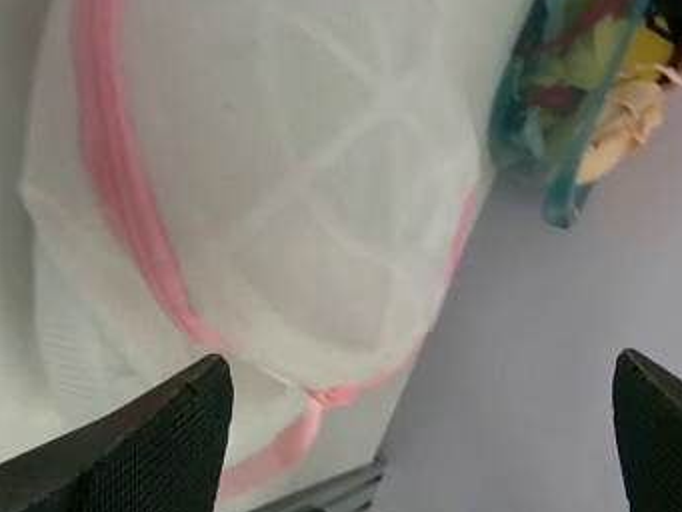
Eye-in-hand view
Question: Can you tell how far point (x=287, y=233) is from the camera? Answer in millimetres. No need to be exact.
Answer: approximately 189 mm

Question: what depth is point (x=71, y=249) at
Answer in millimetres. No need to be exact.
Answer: approximately 185 mm

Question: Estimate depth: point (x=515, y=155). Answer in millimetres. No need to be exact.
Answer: approximately 683 mm

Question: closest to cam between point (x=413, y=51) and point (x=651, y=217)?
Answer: point (x=413, y=51)

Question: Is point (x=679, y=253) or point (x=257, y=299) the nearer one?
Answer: point (x=257, y=299)

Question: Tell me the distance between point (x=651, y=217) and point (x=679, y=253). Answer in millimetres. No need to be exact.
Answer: approximately 45 mm

